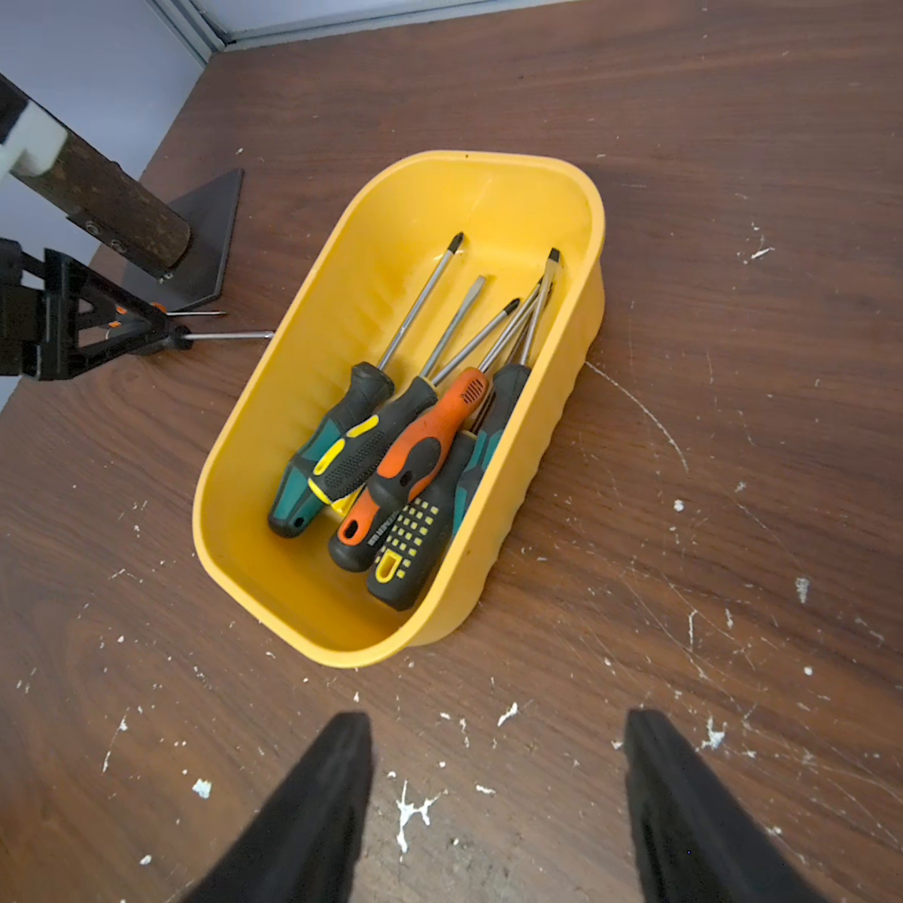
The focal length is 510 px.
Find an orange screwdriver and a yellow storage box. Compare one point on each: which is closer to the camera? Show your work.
Orange screwdriver: pixel (415, 459), depth ≈ 25.7 cm
Yellow storage box: pixel (524, 205), depth ≈ 28.4 cm
Compare the depths: 25.7 < 28.4
Answer: orange screwdriver
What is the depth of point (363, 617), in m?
0.27
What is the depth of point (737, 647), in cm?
21.5
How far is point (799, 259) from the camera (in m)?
0.26
